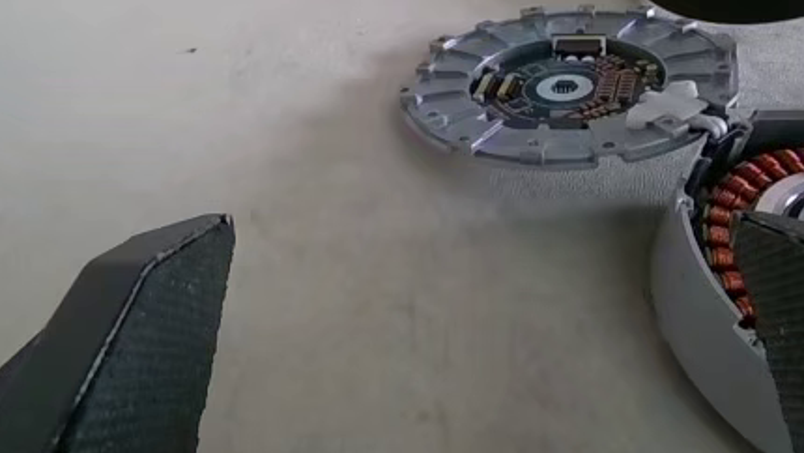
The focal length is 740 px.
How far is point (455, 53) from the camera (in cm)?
20.8
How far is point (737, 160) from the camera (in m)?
0.156
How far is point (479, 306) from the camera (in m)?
0.157
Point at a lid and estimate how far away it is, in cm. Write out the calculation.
Position in the image: (573, 88)
Edge pixels: (406, 87), (735, 87)
Size in the image = 735 - 406 = 329 px
Actual size ≈ 8.3 cm
Distance from the camera = focal length × actual size / size in the image = 740 × 8.3 / 329 = 18.7 cm
